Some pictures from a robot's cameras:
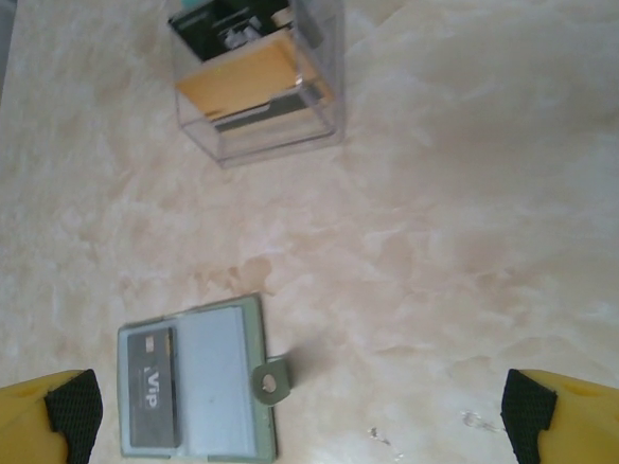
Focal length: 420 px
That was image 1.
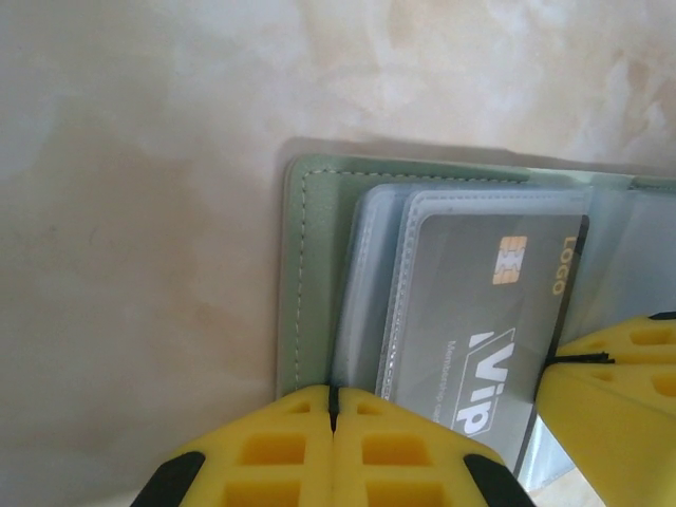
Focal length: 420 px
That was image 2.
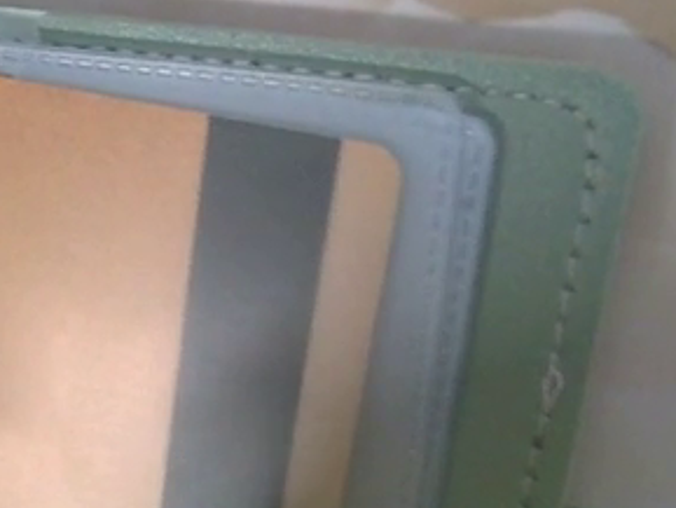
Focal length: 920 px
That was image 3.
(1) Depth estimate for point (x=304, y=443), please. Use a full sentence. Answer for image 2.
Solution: As far as I can tell, point (x=304, y=443) is 69 millimetres from the camera.
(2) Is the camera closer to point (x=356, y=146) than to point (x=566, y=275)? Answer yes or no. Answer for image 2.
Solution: yes
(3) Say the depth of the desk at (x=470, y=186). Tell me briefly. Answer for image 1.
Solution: The desk at (x=470, y=186) sits 218 millimetres from the camera.
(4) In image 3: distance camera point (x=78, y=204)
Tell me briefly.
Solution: In camera coordinates, point (x=78, y=204) has a depth of 94 millimetres.
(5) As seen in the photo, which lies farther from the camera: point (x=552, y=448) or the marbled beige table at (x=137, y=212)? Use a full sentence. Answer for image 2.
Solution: Seen from the camera, of point (x=552, y=448) and the marbled beige table at (x=137, y=212) the further one is point (x=552, y=448).
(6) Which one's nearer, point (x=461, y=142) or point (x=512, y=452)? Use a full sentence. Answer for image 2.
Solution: In the comparison between point (x=461, y=142) and point (x=512, y=452), the closer to the camera is point (x=461, y=142).
